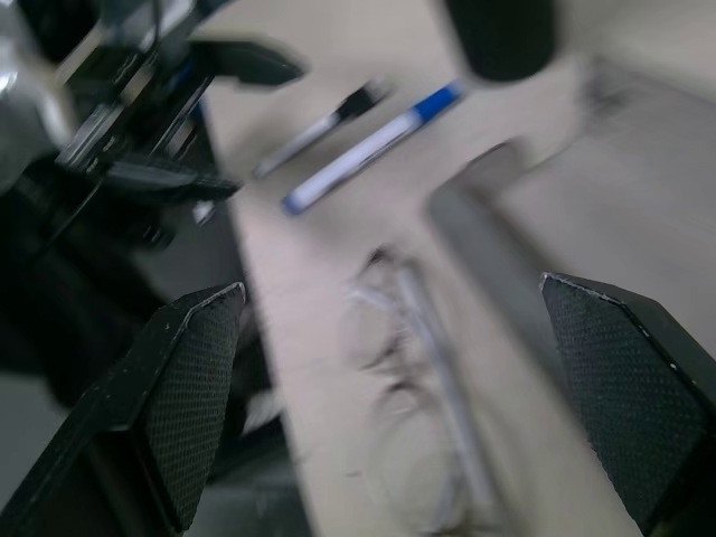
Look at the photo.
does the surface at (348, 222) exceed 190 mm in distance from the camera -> Yes
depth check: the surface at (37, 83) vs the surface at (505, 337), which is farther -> The surface at (37, 83)
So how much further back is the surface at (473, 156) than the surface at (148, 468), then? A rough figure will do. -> About 187 mm
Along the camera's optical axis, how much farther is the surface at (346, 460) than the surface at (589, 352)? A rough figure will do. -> About 106 mm
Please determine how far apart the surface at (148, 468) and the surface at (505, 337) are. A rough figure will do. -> About 151 mm
